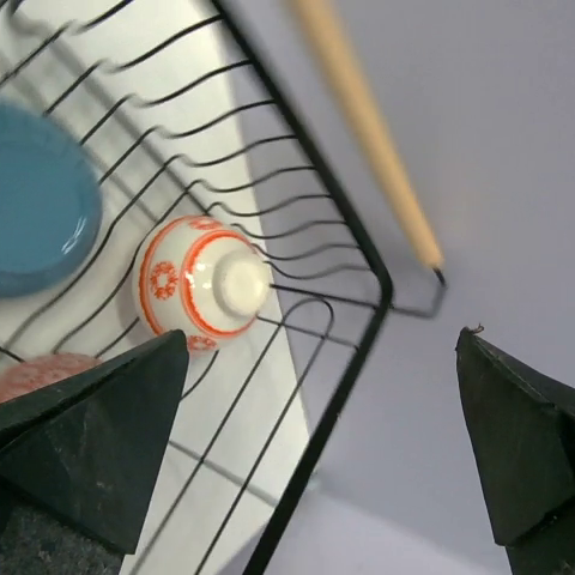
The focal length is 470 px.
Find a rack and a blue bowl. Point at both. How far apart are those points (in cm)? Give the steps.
Rack: at (32, 56), depth: about 30.3 cm
Blue bowl: at (22, 197), depth: about 25.2 cm
Gap in the image plane: about 10.5 cm
Depth gap = 30.3 - 25.2 = 5.1 cm
Total distance = sqrt(gap in the image plane^2 + depth gap^2) = sqrt(10.5^2 + 5.1^2) = 11.7 cm
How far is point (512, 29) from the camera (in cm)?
26.6
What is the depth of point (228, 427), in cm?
46.3
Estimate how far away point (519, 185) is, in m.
0.299
